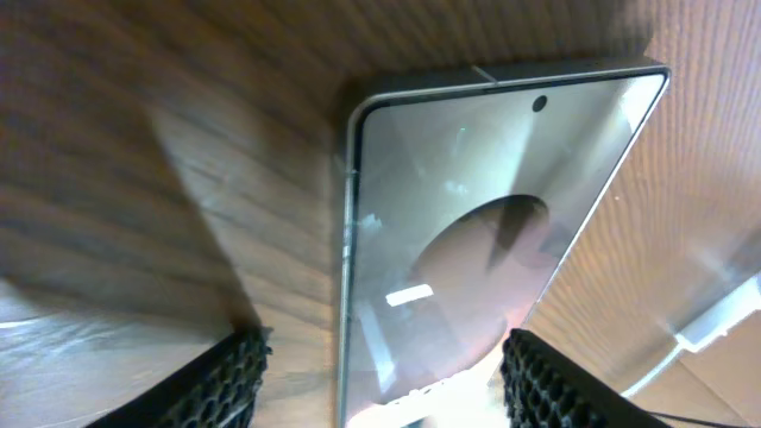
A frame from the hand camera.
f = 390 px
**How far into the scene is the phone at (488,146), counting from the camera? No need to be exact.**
~0.08 m

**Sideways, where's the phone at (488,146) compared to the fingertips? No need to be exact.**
Right: 0.02 m

